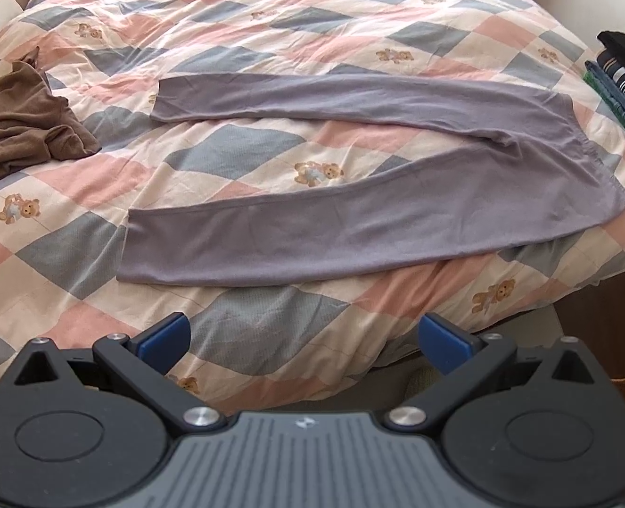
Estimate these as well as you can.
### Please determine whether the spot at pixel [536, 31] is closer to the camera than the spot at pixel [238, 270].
No.

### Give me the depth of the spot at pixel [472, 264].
About 43.3 centimetres from the camera.

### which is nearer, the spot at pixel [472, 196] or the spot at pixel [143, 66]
Should be the spot at pixel [472, 196].

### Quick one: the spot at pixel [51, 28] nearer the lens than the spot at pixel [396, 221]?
No.

